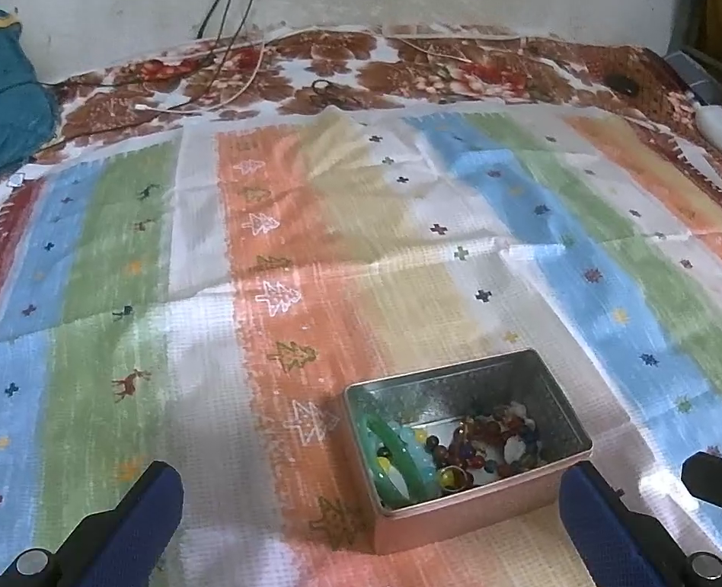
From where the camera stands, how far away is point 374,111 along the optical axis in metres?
0.780

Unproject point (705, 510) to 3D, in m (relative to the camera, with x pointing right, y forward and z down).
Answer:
(0.273, 0.265, 0.164)

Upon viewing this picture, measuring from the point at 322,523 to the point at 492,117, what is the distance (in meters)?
0.758

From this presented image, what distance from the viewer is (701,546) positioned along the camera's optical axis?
231 millimetres

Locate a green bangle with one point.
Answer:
(378,437)

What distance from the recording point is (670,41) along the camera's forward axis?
1.089 meters

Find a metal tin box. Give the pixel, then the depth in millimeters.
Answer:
[477, 510], 248 millimeters

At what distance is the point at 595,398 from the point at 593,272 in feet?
0.600

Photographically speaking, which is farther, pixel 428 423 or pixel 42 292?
pixel 42 292

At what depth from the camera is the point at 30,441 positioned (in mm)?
299

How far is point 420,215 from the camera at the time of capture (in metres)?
0.533

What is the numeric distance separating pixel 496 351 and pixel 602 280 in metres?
0.175

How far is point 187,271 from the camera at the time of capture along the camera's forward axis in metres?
0.456

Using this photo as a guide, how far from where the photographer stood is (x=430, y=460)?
1.031ft

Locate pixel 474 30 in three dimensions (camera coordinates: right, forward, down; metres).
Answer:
(0.280, 1.026, -0.669)

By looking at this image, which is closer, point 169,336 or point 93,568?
point 93,568

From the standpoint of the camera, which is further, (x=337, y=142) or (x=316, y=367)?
(x=337, y=142)

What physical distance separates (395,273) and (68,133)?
0.709 m

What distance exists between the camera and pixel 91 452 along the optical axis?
29.9cm
